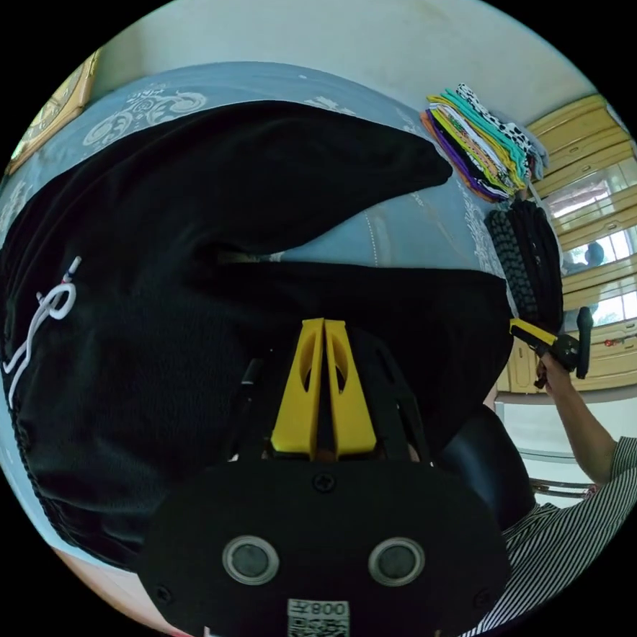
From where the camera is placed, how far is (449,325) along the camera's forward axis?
9.21 inches

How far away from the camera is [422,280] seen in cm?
23.1

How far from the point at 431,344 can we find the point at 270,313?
18.2 cm

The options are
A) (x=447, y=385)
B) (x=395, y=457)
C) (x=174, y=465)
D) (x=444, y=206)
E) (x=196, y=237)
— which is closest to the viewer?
(x=395, y=457)

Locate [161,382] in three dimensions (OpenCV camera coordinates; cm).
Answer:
(-10.6, 4.1, 10.7)

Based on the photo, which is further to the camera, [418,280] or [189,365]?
[418,280]

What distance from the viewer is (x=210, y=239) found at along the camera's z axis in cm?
14.1

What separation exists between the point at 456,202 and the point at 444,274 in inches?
10.70

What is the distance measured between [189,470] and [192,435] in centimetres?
2.7

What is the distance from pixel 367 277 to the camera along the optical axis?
199 millimetres

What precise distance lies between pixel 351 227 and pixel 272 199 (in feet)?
0.296

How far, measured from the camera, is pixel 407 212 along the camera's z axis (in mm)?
264

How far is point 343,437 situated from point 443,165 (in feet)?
1.903

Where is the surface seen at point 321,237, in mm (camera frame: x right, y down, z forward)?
(3, -82, 196)

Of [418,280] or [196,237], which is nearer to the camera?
[196,237]

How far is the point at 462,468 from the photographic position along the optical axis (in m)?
0.221

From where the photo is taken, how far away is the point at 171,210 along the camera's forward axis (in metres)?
0.132

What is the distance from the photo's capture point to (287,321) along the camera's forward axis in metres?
0.155

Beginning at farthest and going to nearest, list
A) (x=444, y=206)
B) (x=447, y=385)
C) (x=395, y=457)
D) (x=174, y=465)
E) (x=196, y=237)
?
1. (x=444, y=206)
2. (x=447, y=385)
3. (x=196, y=237)
4. (x=174, y=465)
5. (x=395, y=457)

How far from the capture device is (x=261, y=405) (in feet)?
0.235

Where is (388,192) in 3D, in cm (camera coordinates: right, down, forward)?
(10.0, -18.3, 25.2)

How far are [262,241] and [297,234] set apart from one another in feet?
0.112

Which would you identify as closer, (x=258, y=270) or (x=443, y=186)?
(x=258, y=270)
